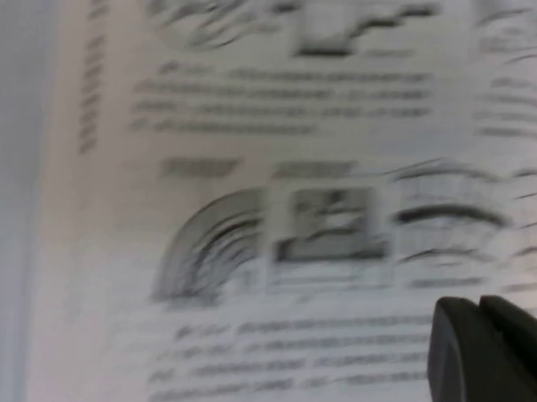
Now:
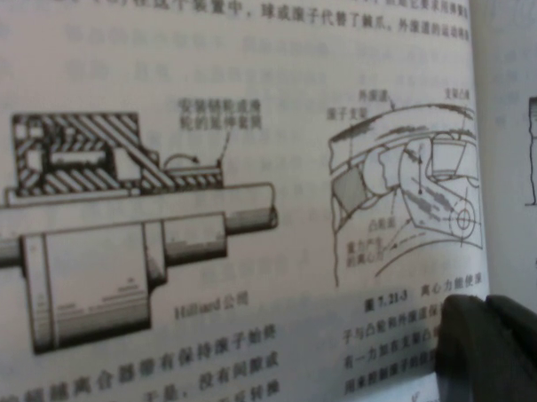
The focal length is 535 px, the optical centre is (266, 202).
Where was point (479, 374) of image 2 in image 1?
on the gripper
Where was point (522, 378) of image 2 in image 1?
on the gripper
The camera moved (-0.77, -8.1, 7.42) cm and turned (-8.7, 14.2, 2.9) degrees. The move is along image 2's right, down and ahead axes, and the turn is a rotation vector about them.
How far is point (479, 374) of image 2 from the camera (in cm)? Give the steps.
Same point in image 1: it moves with the camera, so can't triangulate
Depth ~ 8.1 cm
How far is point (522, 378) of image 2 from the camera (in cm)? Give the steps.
Same point in image 1: it moves with the camera, so can't triangulate
Depth ~ 7.9 cm
